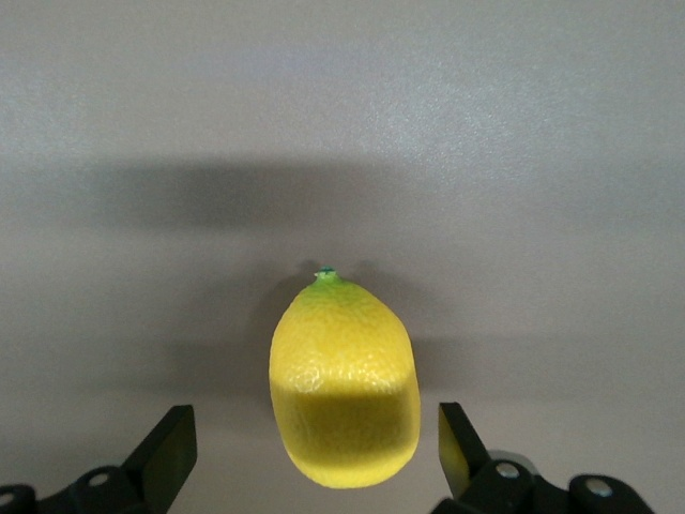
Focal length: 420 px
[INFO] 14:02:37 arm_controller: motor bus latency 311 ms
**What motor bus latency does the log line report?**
The log reports a motor bus latency of 311 ms.

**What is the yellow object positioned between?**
Two black gripper fingers

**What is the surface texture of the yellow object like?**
Dimpled and slightly shiny

**What is the Euclidean distance from the gripper fingertips to the lemon at 340,381 (meters)?**
about 0.027m

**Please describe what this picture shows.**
A yellow lemon with a greenish tip rests on a plain grey surface between two black gripper fingers.

